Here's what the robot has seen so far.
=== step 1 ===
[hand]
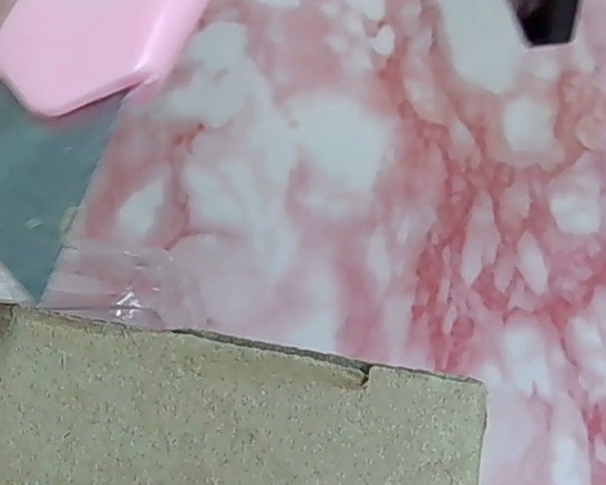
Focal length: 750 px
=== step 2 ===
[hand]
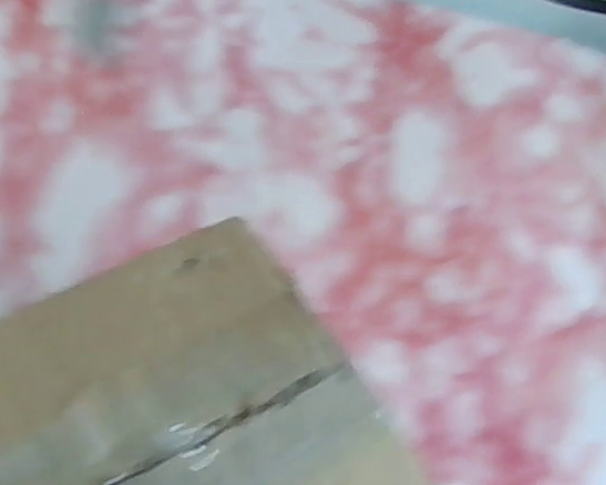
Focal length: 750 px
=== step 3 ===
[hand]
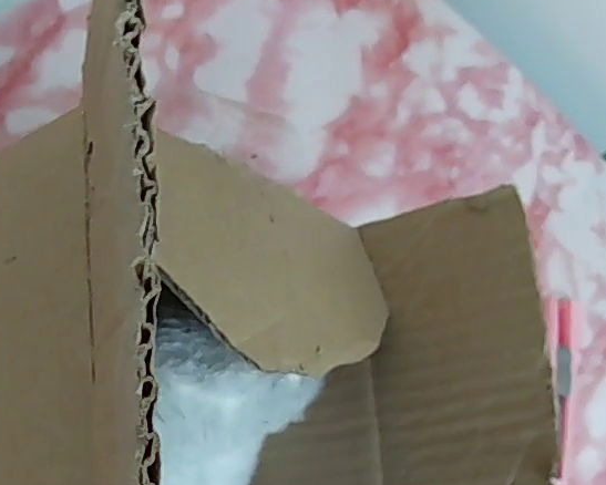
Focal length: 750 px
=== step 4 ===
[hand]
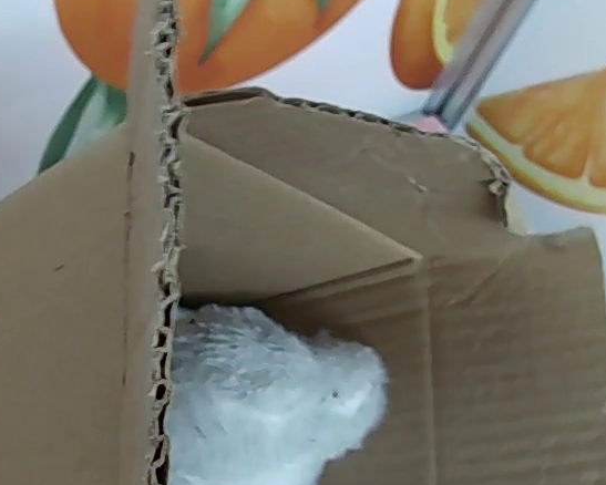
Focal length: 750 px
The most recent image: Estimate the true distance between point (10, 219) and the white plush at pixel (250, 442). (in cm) 8.1 cm.
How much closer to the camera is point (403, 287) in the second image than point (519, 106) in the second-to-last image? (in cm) 15.0 cm.
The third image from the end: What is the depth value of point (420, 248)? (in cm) 45.3 cm.
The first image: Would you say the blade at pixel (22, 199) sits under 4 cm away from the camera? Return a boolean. False
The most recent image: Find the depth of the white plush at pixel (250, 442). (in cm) 18.5 cm.
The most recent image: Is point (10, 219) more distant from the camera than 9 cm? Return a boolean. True
